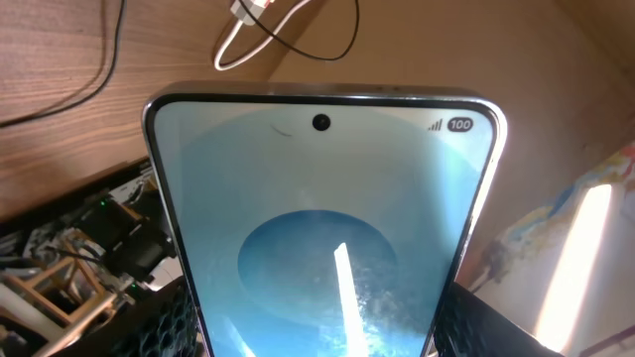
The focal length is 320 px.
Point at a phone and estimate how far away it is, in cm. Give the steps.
Pixel: (324, 178)
Edge pixels: (170, 220), (475, 220)
Span in the image = 475 − 170 = 305 px
Physical span ≈ 6.9 cm
Distance from the camera = focal length × physical span / span in the image = 320 × 6.9 / 305 = 7.2 cm
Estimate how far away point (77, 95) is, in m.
0.326
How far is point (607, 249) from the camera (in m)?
2.055
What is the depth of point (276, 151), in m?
0.064
